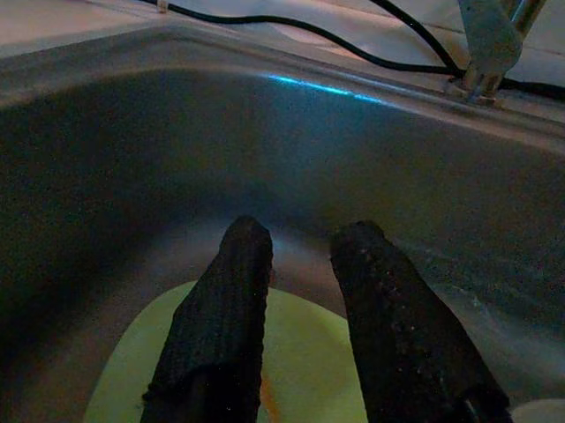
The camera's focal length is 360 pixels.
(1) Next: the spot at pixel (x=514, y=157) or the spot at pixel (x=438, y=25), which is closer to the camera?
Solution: spot at pixel (x=514, y=157)
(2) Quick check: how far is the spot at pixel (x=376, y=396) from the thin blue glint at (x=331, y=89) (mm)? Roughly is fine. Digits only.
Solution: 235
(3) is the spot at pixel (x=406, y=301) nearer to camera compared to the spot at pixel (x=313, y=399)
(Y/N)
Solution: Y
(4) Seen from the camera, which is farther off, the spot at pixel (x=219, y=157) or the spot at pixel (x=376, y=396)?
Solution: spot at pixel (x=219, y=157)
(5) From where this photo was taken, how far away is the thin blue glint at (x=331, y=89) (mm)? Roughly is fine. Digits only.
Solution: 263
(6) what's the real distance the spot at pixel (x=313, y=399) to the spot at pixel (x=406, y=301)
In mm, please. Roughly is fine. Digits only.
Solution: 208
